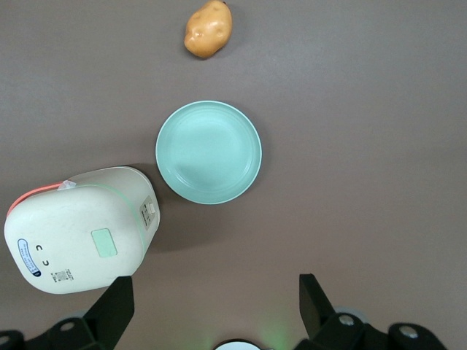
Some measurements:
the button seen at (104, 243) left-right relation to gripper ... left
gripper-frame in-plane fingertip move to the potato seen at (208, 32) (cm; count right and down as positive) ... [-3.8, -24.3]
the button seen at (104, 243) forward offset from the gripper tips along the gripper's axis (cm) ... 23.7
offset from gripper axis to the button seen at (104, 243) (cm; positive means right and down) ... [-18.0, 7.6]
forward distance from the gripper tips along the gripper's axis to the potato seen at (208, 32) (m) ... 0.327
